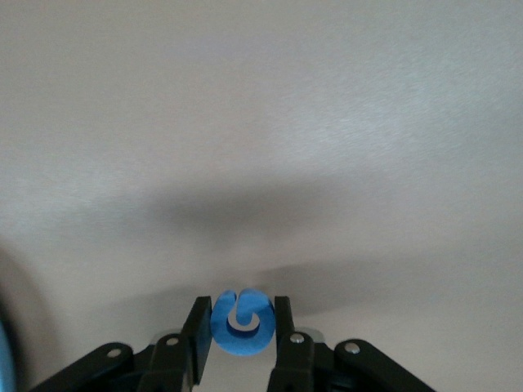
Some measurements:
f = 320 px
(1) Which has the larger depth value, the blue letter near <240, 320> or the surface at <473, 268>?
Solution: the surface at <473, 268>
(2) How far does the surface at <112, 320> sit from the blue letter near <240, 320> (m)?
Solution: about 0.106 meters
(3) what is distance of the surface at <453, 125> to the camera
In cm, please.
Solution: about 16.7 centimeters
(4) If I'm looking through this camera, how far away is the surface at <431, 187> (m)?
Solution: about 0.172 meters
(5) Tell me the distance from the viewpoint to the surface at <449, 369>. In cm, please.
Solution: about 18.0 centimeters
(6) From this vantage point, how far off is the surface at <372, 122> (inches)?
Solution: about 6.8 inches
